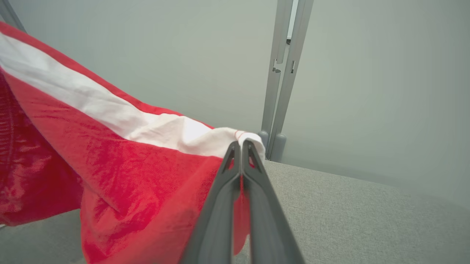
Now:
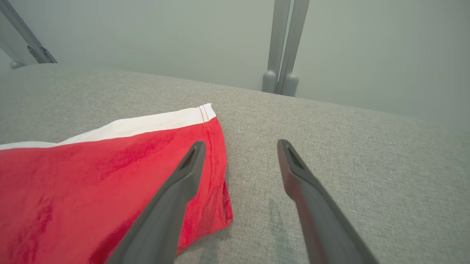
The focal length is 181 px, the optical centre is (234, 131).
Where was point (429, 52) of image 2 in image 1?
[385, 124]
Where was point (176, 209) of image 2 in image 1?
on the gripper
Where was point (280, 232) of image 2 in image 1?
out of view
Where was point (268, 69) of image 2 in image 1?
[261, 129]
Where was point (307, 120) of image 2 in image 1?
[290, 188]
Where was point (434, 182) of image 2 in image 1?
[375, 238]
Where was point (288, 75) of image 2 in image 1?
[278, 135]
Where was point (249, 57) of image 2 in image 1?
[246, 120]
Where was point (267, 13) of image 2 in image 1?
[261, 92]
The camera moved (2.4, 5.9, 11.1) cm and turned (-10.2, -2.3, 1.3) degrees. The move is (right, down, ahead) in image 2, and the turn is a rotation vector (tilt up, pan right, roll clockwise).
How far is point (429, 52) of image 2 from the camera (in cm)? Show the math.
Match in image 1: (385, 124)
Lens distortion: too large to triangulate
Estimated depth ≈ 39.8 cm
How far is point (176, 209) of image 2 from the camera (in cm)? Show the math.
Match in image 1: it moves with the camera, so can't triangulate
Estimated depth ≈ 6.9 cm
